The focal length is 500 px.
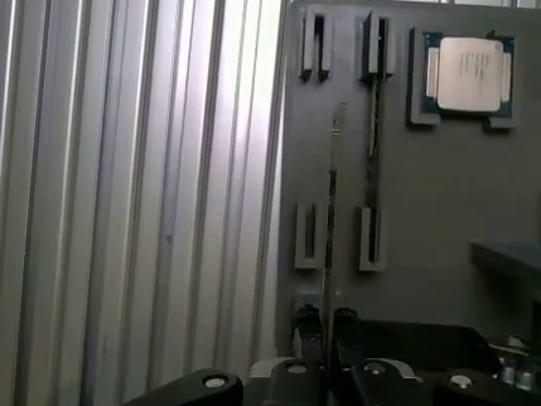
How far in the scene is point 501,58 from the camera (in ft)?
0.92

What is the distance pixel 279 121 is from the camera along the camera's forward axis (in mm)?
301

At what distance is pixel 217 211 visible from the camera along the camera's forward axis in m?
0.30

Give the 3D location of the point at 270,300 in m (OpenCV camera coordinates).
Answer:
(0.000, 0.059, 0.307)

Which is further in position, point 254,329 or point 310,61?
point 254,329

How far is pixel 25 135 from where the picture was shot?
300 millimetres

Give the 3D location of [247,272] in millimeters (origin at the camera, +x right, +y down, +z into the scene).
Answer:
(-14, 42, 305)

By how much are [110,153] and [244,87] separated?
0.09 meters

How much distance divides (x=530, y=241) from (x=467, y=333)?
0.08m

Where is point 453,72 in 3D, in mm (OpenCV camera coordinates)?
(105, -75, 280)

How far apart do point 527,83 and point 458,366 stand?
0.17m

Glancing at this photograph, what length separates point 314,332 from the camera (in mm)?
144

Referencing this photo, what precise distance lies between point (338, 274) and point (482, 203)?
0.10 m

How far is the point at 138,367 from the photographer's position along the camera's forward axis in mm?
307

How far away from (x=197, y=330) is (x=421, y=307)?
137 mm

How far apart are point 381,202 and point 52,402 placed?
23.3cm

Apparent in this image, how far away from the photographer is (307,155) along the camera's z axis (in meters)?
0.30

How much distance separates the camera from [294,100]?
0.29 m

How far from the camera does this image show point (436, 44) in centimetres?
28.2

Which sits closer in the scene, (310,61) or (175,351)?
(310,61)

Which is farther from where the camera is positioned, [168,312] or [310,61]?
[168,312]
